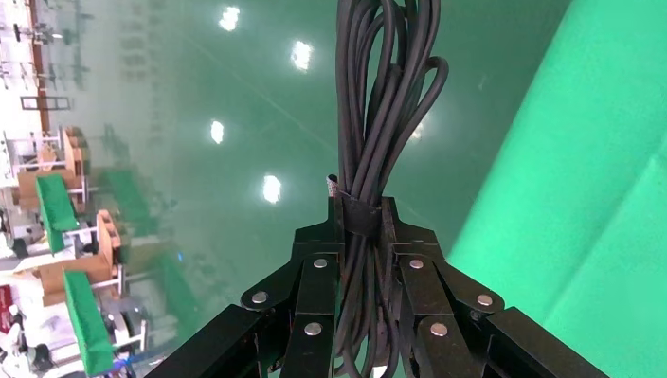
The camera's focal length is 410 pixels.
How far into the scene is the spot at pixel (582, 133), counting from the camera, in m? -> roughly 0.351 m
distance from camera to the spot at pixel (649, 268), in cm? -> roughly 32.9 cm
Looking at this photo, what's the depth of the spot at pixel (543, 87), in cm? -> roughly 36.8 cm
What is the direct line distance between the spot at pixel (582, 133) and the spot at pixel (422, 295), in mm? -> roughly 320 mm
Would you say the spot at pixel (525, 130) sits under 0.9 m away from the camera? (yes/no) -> yes
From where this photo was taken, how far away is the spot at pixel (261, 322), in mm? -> roughly 100 mm
